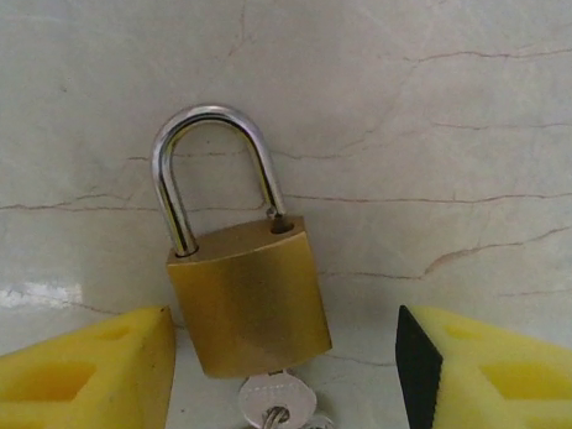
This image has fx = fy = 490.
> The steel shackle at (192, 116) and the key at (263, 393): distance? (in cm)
about 5.6 centimetres
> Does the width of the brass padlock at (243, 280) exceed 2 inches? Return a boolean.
false
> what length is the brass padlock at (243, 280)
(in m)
about 0.047 metres
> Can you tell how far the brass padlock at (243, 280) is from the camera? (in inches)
about 3.2 inches
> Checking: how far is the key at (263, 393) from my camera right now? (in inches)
about 3.7 inches
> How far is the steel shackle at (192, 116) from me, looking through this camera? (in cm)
about 8.3 centimetres
